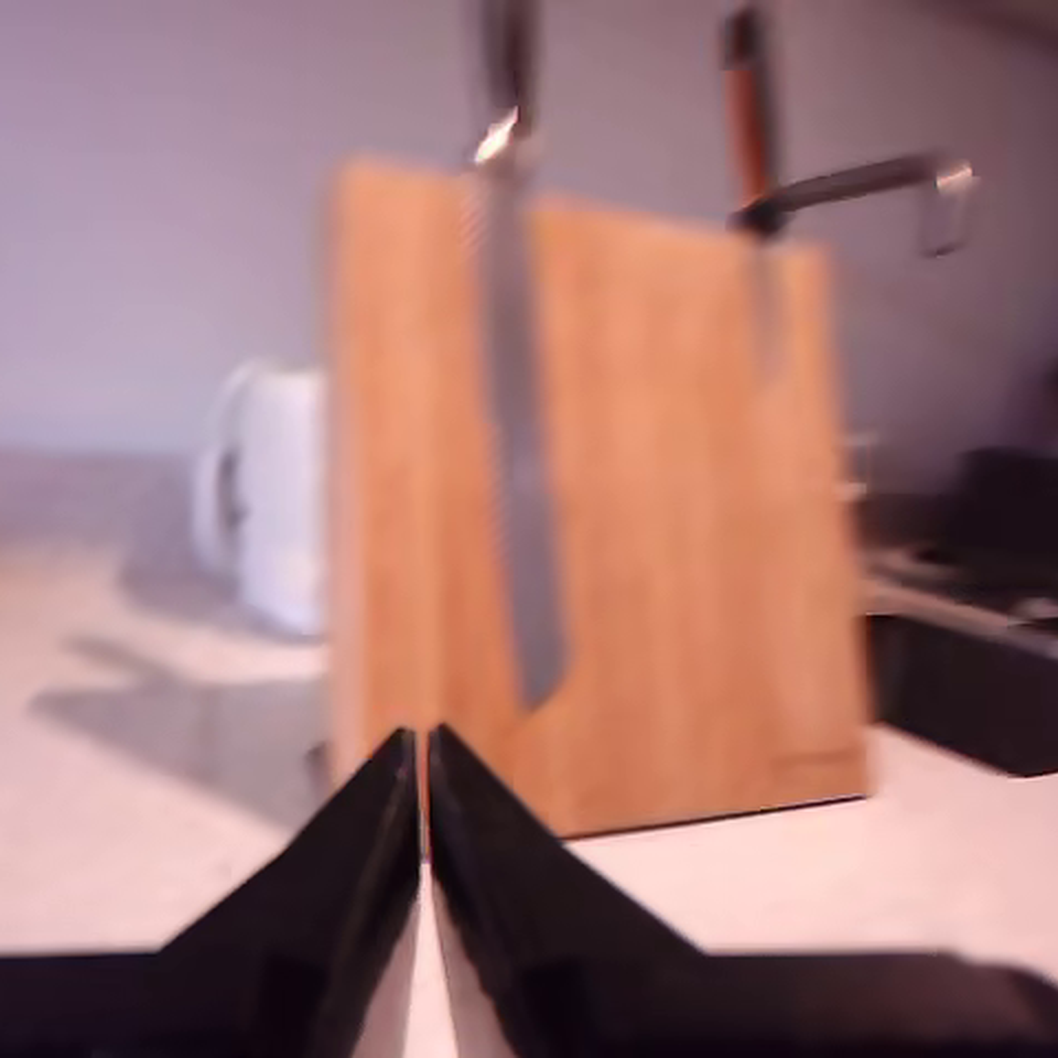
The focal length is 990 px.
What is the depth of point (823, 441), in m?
0.48
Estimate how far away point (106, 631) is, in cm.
60.9
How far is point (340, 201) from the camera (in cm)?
38.7
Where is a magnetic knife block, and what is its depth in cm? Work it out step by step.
Pixel: (713, 695)
Edge pixels: (598, 206), (598, 832)
Apparent size = 832 - 206 = 626 px
Real size ≈ 26.7 cm
Depth = focal length · real size / apparent size = 990 · 26.7 / 626 = 42.2 cm
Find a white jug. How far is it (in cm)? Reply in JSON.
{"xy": [276, 560], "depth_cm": 68.5}
